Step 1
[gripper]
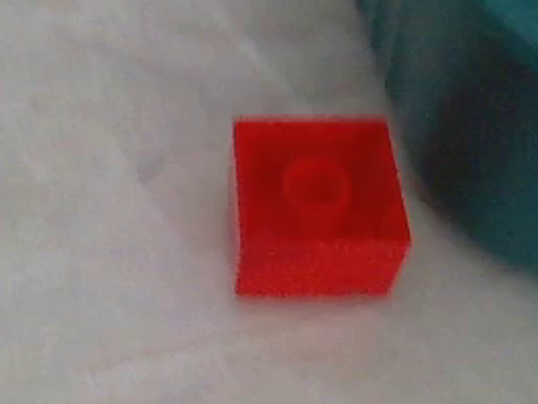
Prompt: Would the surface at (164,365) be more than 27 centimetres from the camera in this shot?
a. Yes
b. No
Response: b.

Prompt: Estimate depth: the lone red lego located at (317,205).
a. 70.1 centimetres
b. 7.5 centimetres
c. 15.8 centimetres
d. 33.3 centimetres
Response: c.

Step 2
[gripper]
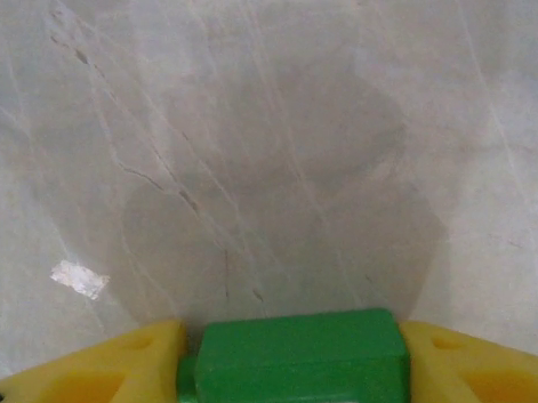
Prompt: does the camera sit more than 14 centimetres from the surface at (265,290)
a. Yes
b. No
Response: b.

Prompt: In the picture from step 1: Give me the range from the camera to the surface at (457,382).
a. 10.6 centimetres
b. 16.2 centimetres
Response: b.

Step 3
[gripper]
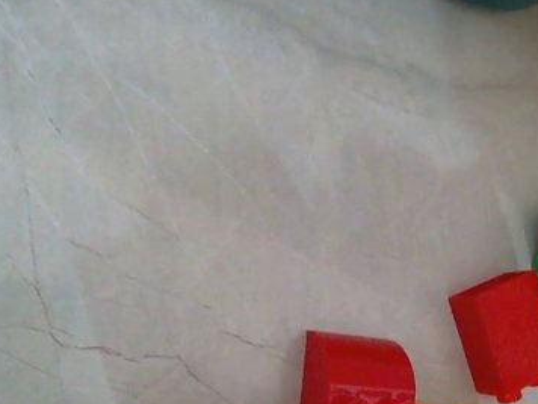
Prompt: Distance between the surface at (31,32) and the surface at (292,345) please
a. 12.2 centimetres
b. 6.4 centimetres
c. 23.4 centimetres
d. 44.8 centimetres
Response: a.

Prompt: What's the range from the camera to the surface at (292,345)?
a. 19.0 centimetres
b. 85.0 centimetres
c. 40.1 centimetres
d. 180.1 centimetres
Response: a.

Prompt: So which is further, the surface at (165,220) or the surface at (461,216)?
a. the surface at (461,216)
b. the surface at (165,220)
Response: a.

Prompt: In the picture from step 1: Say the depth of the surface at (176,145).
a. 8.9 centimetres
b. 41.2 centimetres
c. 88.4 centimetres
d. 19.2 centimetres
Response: d.

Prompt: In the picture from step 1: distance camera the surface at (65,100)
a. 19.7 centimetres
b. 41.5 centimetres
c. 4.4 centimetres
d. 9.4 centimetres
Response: a.

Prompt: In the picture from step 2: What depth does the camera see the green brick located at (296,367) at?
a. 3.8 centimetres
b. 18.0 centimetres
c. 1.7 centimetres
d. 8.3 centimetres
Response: d.

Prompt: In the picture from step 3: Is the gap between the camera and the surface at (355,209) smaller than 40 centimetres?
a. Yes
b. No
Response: a.

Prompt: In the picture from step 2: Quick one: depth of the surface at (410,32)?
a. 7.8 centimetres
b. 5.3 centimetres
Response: a.

